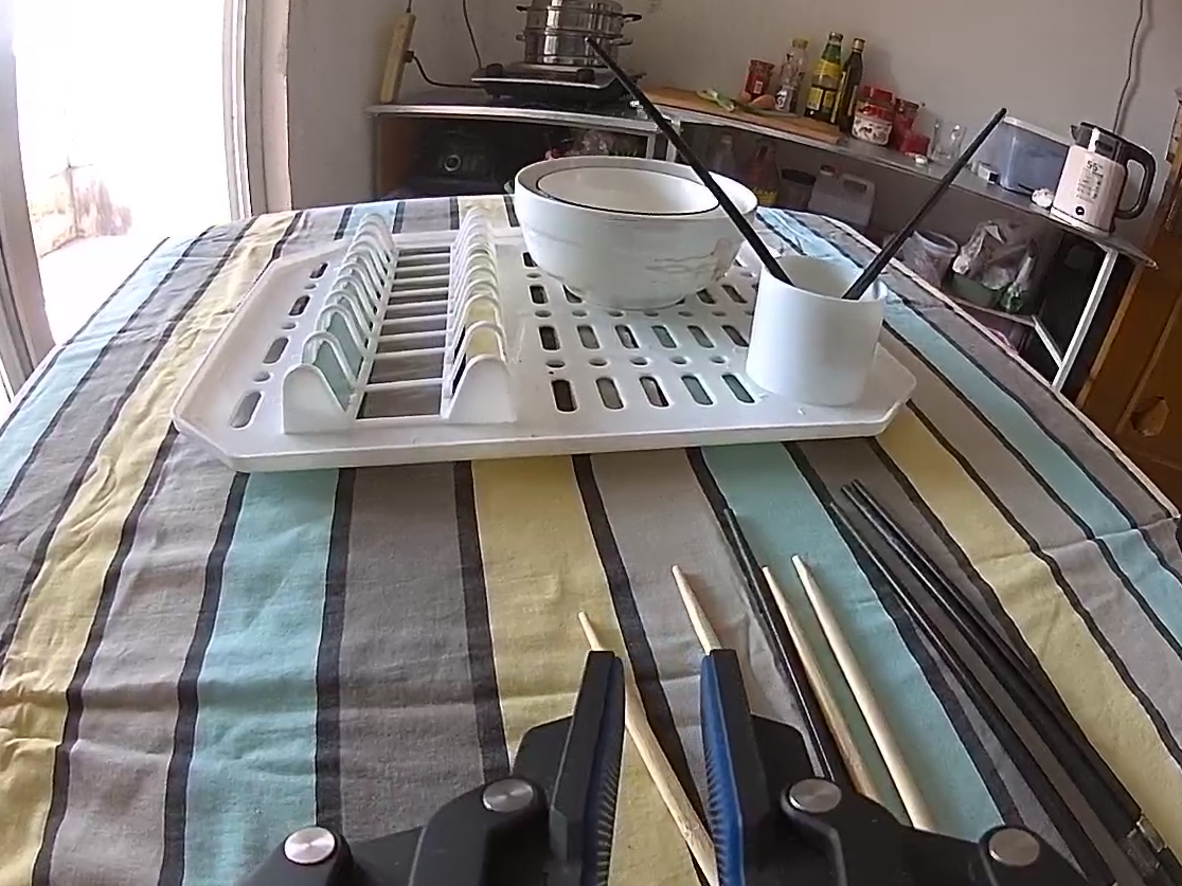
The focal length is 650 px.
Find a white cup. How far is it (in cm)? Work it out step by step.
Pixel: (813, 341)
Endpoints: (753, 320), (877, 341)
Apparent size = √((877 - 753)² + (341 - 320)²) = 126 px
Actual size ≈ 6.5 cm
Distance from the camera = focal length · actual size / apparent size = 650 · 6.5 / 126 = 33.5 cm
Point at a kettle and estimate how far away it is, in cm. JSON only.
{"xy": [1096, 168], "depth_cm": 102.2}
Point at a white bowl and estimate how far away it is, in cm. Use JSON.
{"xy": [631, 231], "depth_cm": 33.6}
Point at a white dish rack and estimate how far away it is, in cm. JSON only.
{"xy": [384, 345], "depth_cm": 33.6}
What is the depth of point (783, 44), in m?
1.393
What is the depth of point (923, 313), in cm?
50.3
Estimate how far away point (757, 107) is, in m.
1.287
